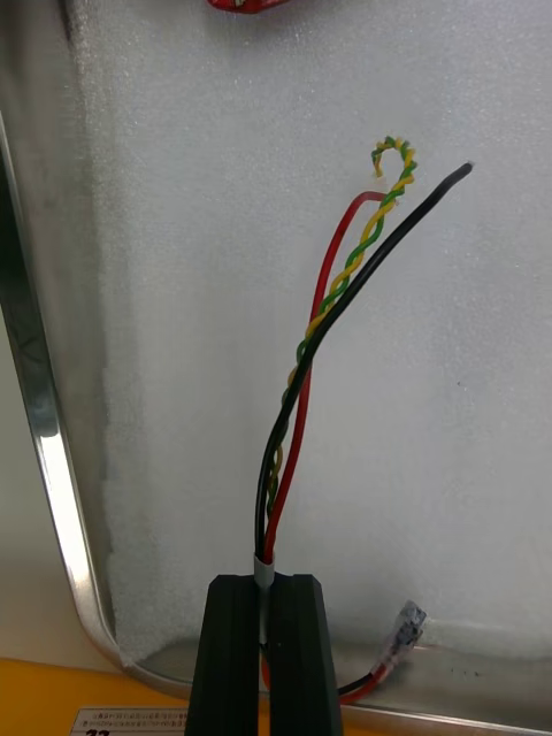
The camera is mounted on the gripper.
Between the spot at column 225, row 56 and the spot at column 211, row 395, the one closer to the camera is the spot at column 225, row 56.
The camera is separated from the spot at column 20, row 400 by 16.9cm.
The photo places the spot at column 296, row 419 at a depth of 14.5cm.
